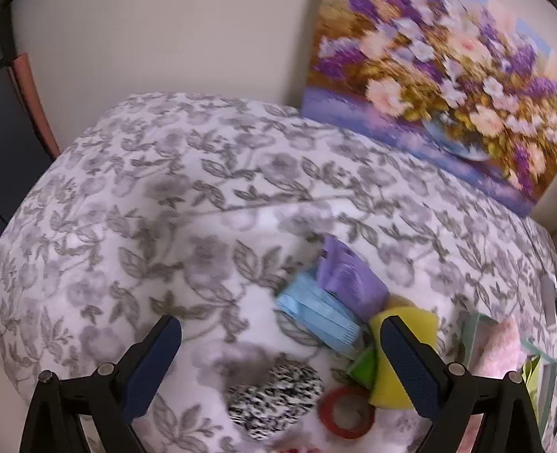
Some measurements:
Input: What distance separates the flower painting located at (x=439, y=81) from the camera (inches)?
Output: 12 inches
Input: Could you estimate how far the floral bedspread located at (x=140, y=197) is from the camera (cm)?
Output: 32 centimeters
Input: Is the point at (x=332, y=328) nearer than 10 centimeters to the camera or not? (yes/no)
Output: no
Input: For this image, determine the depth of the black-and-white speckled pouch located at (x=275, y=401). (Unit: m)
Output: 0.16 meters
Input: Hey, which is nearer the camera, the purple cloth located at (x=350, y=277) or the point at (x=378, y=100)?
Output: the purple cloth located at (x=350, y=277)
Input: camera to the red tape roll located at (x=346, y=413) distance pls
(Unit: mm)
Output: 185 millimeters
